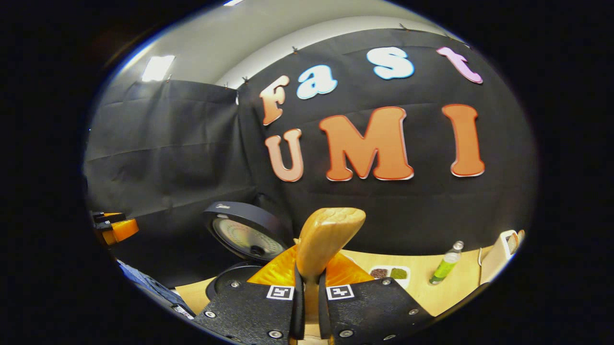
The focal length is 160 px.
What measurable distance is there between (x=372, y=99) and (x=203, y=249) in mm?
1422

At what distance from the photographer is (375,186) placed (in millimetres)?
570

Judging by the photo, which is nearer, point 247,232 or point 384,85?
point 247,232

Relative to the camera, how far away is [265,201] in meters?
1.036

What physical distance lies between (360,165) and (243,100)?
109.6 centimetres

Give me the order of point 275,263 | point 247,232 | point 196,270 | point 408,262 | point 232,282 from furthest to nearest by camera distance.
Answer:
point 196,270, point 408,262, point 247,232, point 275,263, point 232,282

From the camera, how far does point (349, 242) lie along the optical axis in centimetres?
67.6

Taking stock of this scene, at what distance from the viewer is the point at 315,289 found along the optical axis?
86 millimetres

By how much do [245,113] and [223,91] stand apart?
14.62 inches

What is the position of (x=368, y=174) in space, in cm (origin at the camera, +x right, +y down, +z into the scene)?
(24.0, -0.9, 57.9)

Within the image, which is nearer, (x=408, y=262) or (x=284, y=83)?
(x=408, y=262)

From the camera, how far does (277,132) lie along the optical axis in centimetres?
85.4

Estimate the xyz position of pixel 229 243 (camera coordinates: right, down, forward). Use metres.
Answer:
(-0.226, 0.219, 0.364)

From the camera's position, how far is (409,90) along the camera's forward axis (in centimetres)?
40.8

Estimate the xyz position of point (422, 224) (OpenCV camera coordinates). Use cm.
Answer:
(45.2, 21.9, 45.6)

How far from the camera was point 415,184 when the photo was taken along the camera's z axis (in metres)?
0.470

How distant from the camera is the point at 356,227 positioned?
0.264ft

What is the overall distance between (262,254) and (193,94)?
1.291 m

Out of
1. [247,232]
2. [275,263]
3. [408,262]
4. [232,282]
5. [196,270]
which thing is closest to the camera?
[232,282]

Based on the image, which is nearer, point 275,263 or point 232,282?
point 232,282

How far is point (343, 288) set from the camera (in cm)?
6.4

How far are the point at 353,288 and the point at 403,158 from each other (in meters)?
0.550

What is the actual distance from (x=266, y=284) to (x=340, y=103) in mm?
697
